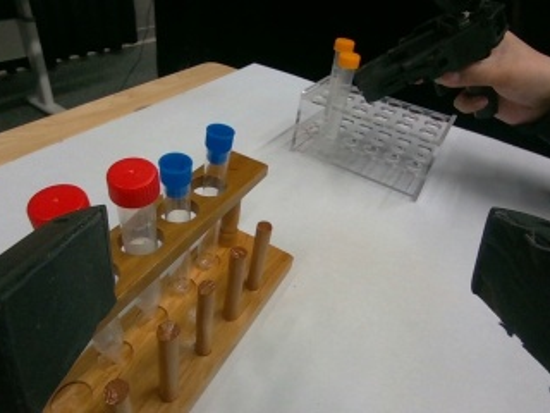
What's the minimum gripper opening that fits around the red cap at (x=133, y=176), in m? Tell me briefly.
Looks like 0.020m.
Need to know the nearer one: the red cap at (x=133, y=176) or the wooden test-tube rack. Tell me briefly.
I'd say the red cap.
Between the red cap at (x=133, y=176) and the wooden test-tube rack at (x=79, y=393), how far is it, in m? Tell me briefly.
approx 0.124m
